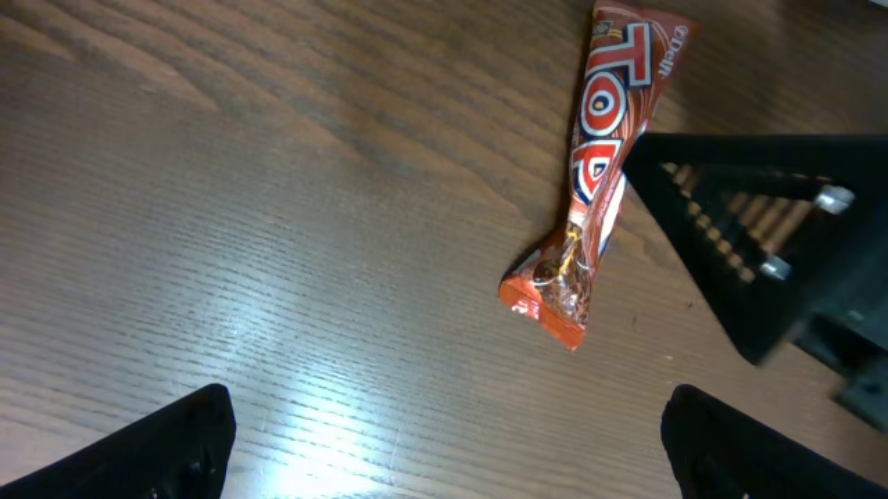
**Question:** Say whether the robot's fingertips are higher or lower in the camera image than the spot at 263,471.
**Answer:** The robot's fingertips are higher in the camera image.

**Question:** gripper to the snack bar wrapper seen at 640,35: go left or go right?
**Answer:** From what I can see, right.

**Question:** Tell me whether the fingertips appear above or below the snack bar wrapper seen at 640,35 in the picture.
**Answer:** The fingertips appear below the snack bar wrapper seen at 640,35 in the picture.

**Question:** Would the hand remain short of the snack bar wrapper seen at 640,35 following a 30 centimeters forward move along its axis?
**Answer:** No.

